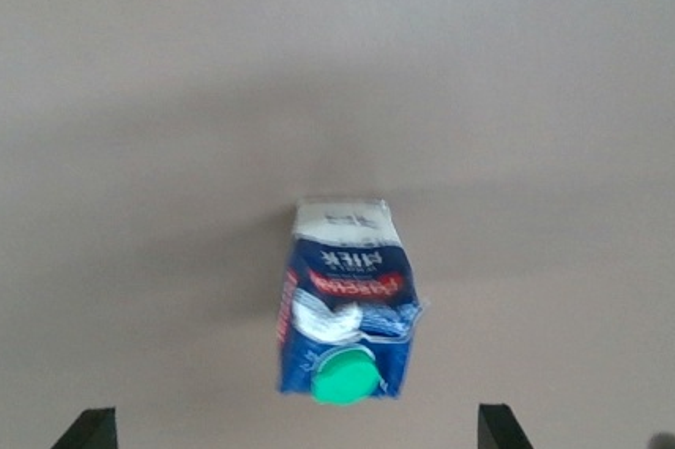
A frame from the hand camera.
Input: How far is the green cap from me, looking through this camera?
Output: Around 12.4 inches.
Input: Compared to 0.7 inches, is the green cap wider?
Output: Yes.
